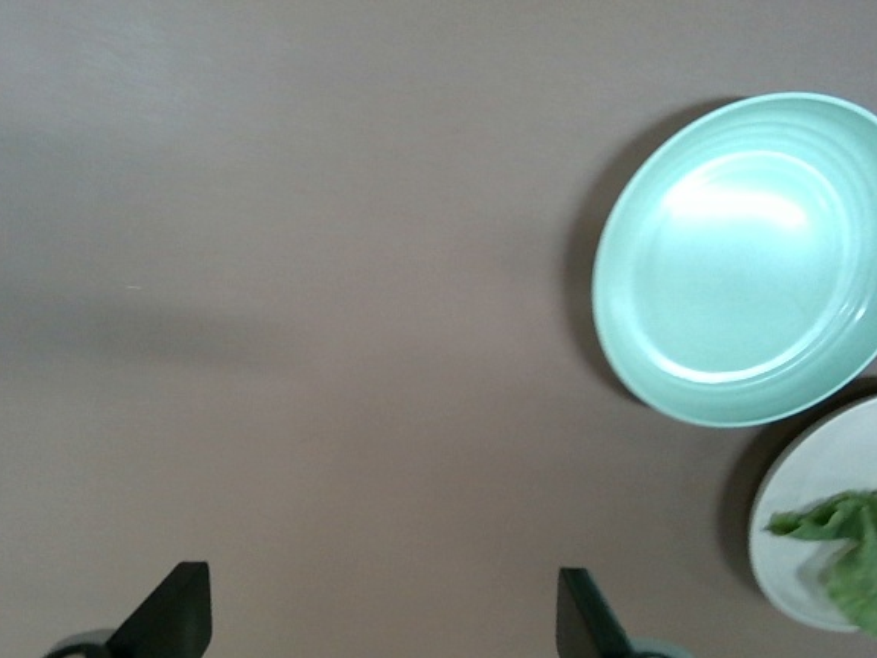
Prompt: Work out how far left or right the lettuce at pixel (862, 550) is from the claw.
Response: 32.4 centimeters right

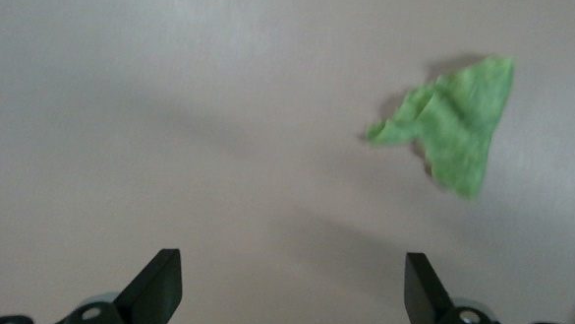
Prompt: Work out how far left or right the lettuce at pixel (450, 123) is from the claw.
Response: 11.5 centimeters right

